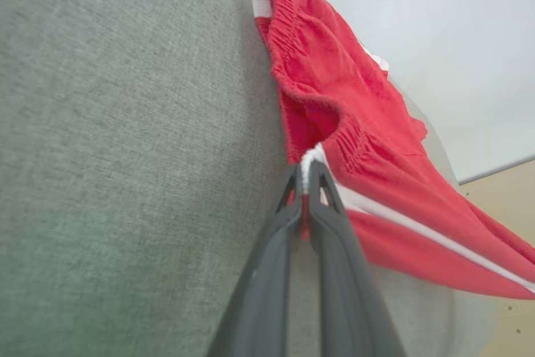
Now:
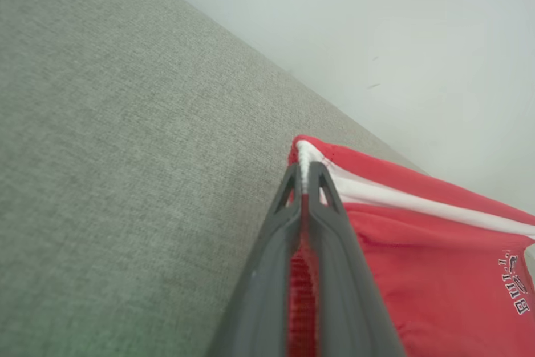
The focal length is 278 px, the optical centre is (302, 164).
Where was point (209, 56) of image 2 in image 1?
out of view
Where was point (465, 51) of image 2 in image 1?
out of view
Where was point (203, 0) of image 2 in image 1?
out of view
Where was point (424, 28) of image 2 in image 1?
out of view
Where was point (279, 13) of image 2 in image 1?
out of view
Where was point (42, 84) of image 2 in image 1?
out of view
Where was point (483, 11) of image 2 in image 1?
out of view
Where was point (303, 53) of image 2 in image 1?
out of view
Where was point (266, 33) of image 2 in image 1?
out of view
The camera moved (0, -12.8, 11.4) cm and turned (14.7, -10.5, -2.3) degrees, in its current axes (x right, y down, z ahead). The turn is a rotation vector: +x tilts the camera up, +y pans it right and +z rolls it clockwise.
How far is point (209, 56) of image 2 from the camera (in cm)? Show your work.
Match in image 1: out of view, so can't triangulate
Depth by eye: about 18.7 cm
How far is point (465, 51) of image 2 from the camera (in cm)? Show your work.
Match in image 1: out of view, so can't triangulate
Depth by eye: about 41.6 cm
